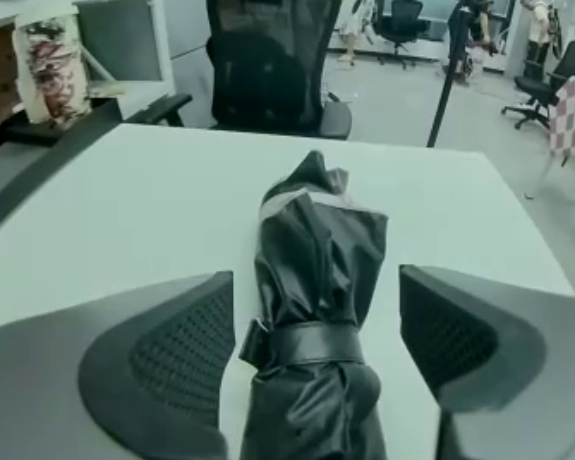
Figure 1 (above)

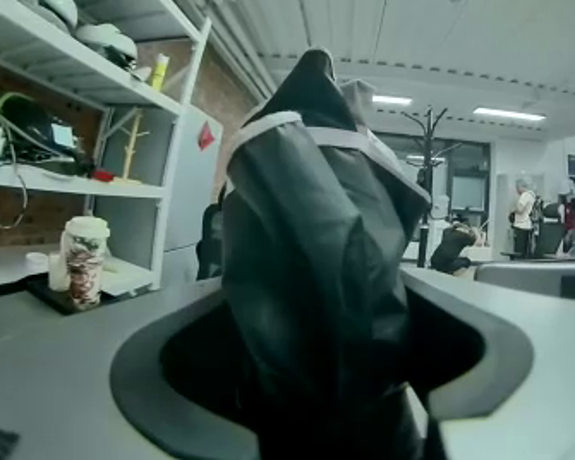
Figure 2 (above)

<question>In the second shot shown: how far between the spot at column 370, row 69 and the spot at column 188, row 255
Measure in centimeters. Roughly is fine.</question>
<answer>approx 285 centimetres</answer>
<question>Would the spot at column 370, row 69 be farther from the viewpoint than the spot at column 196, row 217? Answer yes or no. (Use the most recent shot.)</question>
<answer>Yes.</answer>
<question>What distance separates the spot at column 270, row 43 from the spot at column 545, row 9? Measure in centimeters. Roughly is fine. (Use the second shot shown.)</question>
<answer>Straight line: 298 centimetres.</answer>
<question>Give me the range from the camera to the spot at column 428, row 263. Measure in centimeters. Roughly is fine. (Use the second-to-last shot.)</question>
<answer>That's 20 centimetres.</answer>
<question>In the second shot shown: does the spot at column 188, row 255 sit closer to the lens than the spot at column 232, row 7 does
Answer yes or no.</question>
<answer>Yes.</answer>
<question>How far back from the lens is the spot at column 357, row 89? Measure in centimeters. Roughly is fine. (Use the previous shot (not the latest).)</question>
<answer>Its depth is about 245 centimetres.</answer>
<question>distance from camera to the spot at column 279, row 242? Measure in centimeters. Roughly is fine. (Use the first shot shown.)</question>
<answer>Estimated at 15 centimetres.</answer>
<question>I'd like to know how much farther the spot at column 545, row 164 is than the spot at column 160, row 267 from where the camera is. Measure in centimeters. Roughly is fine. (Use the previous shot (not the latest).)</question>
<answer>Looks like 122 centimetres.</answer>
